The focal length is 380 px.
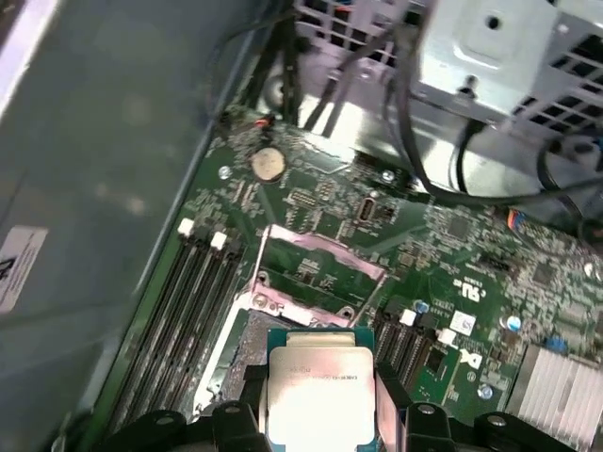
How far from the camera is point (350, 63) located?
24.8 centimetres

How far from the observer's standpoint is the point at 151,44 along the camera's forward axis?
141mm

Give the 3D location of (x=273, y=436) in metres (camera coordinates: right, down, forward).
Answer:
(-0.010, 0.082, 0.147)

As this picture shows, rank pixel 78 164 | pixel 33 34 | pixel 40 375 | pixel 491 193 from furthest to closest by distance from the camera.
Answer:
pixel 491 193 > pixel 40 375 > pixel 78 164 > pixel 33 34

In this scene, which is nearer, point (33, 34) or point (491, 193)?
point (33, 34)

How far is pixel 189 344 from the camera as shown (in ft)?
0.73

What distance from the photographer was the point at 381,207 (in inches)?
9.01

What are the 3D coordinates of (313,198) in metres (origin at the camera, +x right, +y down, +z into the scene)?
(0.008, -0.020, 0.231)

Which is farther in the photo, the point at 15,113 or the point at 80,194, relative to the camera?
the point at 80,194

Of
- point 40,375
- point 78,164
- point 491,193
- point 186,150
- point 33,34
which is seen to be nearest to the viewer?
point 33,34

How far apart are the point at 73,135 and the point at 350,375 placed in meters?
0.13

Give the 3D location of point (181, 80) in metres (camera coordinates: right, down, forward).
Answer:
(-0.056, -0.070, 0.175)

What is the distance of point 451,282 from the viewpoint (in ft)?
0.74

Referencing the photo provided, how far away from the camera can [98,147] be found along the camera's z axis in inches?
5.35

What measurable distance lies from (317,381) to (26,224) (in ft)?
0.38

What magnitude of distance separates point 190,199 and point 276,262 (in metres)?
0.07

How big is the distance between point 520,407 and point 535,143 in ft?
0.55

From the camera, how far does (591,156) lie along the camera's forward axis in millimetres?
246

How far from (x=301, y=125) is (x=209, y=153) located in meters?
0.06

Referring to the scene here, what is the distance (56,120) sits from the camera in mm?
110

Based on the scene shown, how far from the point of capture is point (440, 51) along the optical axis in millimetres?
154

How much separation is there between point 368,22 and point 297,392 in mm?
198
